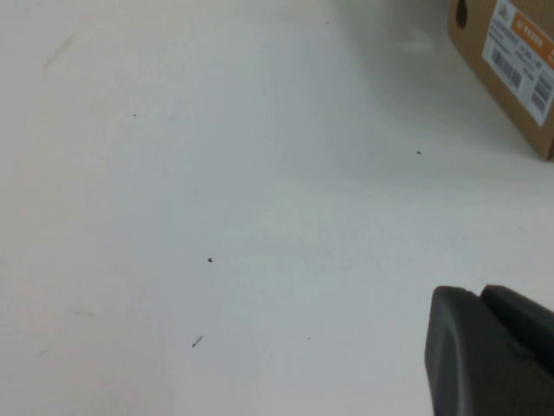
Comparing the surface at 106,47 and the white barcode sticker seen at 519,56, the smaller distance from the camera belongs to the white barcode sticker seen at 519,56.
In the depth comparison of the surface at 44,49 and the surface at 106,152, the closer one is the surface at 106,152.
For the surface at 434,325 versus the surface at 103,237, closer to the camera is the surface at 434,325.
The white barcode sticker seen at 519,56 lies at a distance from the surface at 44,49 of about 38.4 centimeters.
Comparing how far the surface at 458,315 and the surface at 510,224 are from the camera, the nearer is the surface at 458,315.
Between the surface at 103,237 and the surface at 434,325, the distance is 22.6 centimeters.
